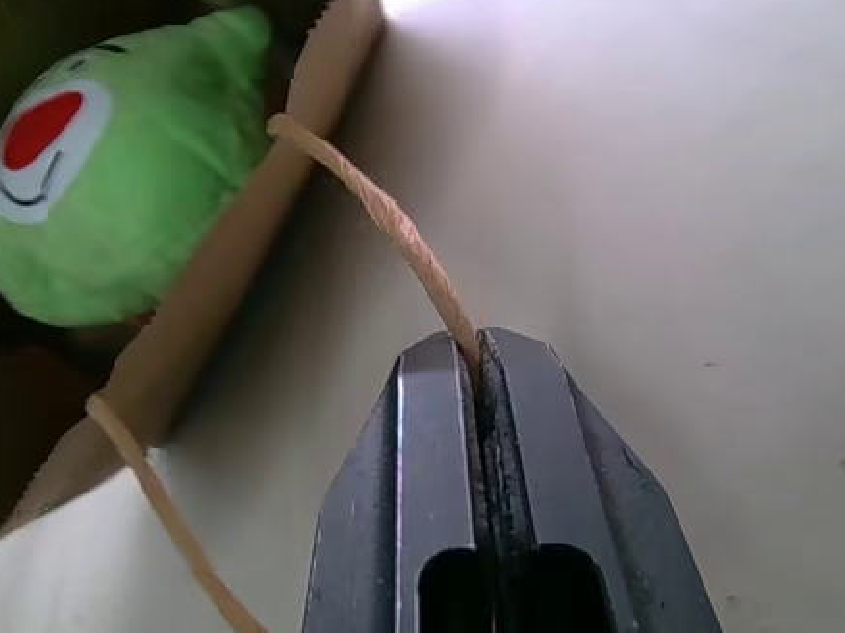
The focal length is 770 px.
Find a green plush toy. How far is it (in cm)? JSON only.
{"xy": [133, 141], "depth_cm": 18.7}
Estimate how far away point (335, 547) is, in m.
0.063
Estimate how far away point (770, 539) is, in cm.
9.8
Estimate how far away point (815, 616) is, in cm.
9.2
